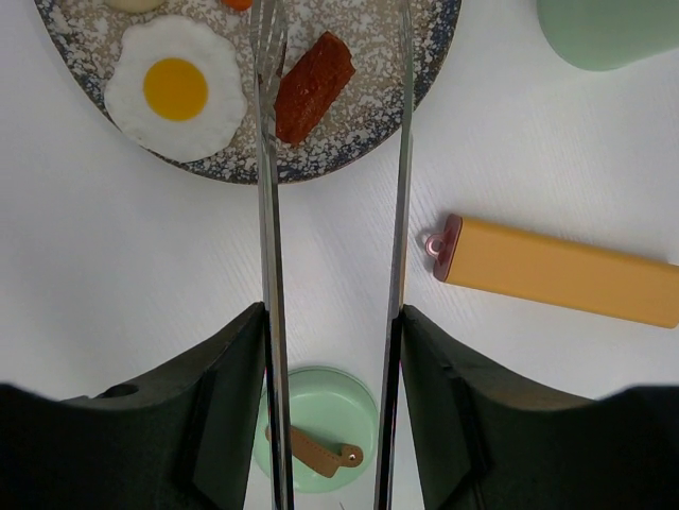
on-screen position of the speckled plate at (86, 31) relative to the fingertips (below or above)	above
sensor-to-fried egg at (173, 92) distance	26.7cm
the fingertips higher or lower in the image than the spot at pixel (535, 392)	higher
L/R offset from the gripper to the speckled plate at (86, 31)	left 16.3cm
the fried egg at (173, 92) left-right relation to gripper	left
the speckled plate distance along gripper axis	19.9cm
